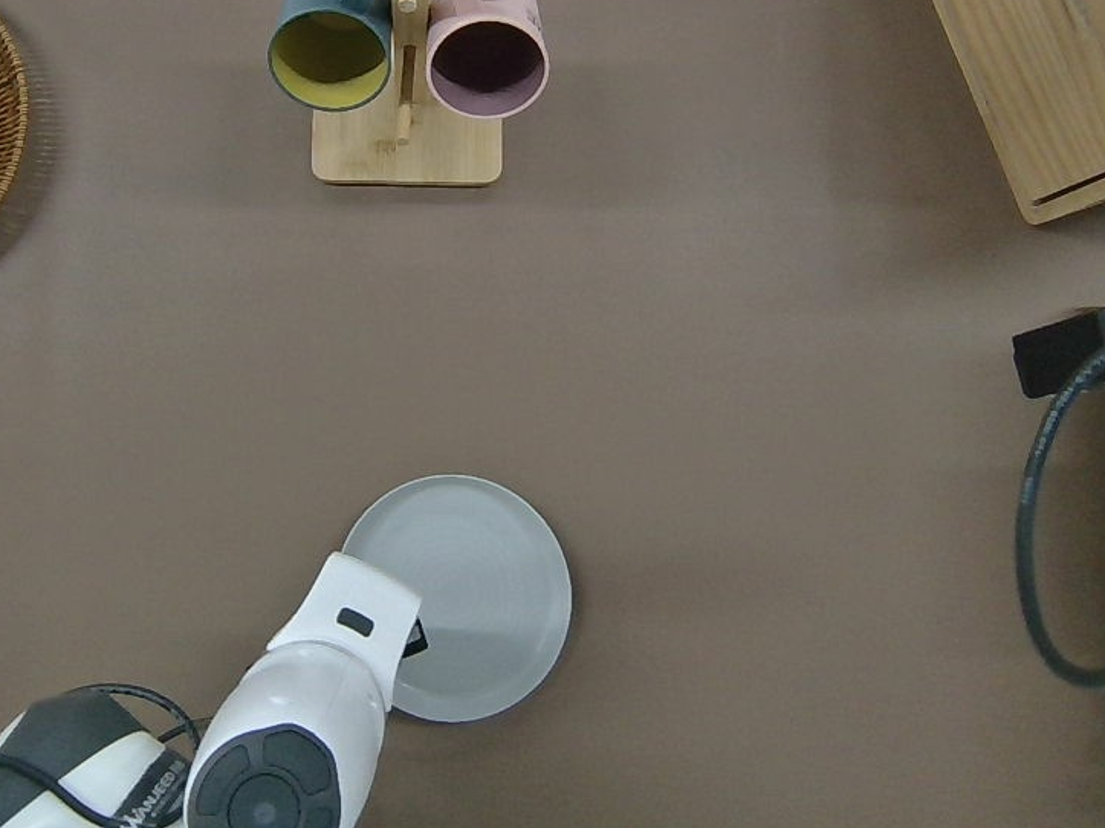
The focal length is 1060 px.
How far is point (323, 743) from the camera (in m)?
0.49
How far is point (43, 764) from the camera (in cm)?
51.3
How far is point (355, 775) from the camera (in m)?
0.49
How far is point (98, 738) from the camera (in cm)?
53.3
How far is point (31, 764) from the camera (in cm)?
51.1
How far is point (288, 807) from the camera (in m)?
0.47
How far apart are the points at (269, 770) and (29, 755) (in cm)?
12.7
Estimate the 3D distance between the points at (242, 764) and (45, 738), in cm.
11.3
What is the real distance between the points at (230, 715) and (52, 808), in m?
0.10
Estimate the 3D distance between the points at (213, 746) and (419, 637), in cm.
26.7
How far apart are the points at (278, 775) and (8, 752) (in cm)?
14.5
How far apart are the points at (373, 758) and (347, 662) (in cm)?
7.2
